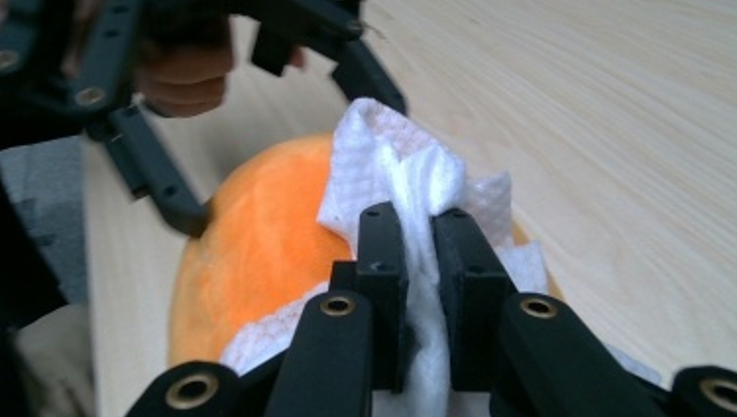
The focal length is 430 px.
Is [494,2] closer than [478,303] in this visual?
No

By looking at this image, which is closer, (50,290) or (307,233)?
(307,233)

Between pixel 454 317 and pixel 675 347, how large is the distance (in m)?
0.157

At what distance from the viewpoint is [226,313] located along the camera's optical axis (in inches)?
3.78

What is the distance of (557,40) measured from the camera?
0.351 meters

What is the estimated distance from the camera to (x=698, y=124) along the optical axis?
0.875 feet

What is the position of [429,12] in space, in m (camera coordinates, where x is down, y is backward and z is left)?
(-0.187, -0.406, -0.058)

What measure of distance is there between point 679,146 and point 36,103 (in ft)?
1.033

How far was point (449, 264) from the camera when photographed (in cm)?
8.3

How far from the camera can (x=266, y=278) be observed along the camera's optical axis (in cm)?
9.9

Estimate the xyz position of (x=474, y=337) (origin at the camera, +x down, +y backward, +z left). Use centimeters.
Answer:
(2.3, -7.6, -1.9)

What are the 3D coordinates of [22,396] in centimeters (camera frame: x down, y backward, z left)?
(12.3, -27.9, 22.7)

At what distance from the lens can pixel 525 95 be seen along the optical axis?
1.003 ft

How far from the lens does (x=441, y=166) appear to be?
11.8 centimetres

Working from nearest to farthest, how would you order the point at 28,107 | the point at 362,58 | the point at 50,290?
the point at 28,107 < the point at 362,58 < the point at 50,290

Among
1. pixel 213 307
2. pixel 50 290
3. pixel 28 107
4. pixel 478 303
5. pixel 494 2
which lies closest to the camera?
pixel 478 303

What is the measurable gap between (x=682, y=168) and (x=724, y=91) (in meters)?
0.092

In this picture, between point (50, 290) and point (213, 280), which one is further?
point (50, 290)

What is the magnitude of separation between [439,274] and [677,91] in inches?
11.69

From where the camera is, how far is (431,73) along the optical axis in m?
0.336

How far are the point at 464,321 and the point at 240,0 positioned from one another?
154 mm

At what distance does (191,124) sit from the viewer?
1.065ft

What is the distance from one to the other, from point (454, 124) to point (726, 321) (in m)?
0.179
